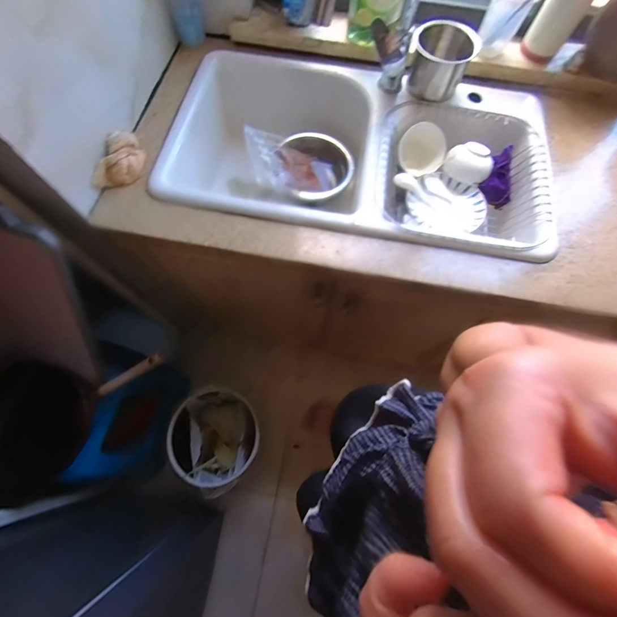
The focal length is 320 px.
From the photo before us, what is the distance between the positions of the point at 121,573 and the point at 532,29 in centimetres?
180.7

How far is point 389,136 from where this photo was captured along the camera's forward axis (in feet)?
2.358

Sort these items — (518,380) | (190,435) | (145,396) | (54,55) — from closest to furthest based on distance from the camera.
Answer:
(518,380)
(54,55)
(190,435)
(145,396)

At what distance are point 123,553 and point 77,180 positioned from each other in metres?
1.047

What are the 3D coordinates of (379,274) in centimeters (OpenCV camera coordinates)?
(13.5, -6.5, 60.5)

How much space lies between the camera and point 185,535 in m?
1.100

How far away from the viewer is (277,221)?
64.7cm

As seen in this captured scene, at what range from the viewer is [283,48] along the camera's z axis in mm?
800

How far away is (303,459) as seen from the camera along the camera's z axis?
1.253m

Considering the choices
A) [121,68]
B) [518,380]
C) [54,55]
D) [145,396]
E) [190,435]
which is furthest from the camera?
[145,396]

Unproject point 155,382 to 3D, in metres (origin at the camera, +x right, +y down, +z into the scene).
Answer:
(-0.606, 0.293, 1.258)

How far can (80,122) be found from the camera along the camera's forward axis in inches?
24.28

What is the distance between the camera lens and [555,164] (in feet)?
2.353

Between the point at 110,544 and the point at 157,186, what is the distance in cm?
103.7

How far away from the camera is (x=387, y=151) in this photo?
2.320 feet

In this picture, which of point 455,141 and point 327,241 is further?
point 455,141

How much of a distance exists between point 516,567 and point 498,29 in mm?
1065

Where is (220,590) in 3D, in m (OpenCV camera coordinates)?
(-0.295, 0.943, 1.064)

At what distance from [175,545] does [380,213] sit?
1.217 m

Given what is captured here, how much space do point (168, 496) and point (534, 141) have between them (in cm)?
152.6

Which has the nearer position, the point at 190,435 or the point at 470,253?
the point at 470,253

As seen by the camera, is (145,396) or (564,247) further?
(145,396)

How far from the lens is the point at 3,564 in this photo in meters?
0.746
